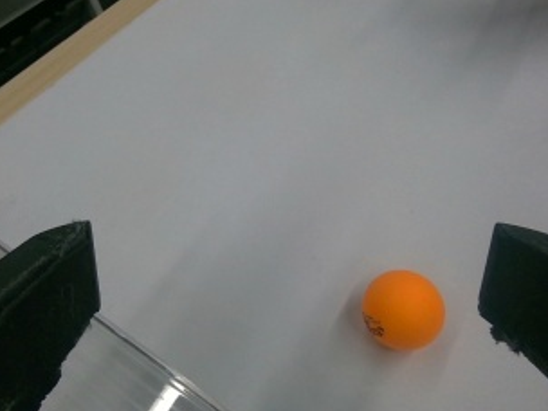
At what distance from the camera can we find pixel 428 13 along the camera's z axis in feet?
1.282

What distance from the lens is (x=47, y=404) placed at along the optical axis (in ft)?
0.673

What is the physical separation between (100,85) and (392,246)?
31.3 centimetres

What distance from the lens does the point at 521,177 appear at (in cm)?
26.7

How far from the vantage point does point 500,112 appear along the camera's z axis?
0.303 meters

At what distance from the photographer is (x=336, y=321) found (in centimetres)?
22.1

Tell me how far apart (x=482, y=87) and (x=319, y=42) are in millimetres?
150

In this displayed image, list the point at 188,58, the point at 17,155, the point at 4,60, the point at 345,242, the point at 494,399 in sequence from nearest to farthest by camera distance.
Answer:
the point at 494,399, the point at 345,242, the point at 17,155, the point at 188,58, the point at 4,60

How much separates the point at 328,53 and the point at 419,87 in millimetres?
91

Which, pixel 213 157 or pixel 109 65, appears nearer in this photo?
pixel 213 157

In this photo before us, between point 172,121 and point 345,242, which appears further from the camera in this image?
point 172,121

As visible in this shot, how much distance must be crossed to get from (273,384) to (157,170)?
18.1 centimetres

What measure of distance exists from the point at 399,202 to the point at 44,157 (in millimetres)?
289

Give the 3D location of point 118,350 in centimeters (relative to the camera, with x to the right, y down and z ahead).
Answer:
(-9.0, 8.4, 22.0)

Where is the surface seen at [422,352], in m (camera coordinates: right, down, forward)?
(0.078, 0.077, 0.208)

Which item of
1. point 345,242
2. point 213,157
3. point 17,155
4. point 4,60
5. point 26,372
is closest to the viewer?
point 26,372

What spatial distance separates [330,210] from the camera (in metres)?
0.266

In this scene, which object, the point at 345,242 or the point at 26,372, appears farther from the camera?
the point at 345,242

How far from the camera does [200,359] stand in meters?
0.214

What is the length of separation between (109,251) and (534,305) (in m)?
0.247

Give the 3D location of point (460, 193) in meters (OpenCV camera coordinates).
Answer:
(0.123, -0.008, 0.264)

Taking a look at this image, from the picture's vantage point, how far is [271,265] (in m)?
0.245

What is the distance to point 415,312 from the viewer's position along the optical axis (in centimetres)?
18.6
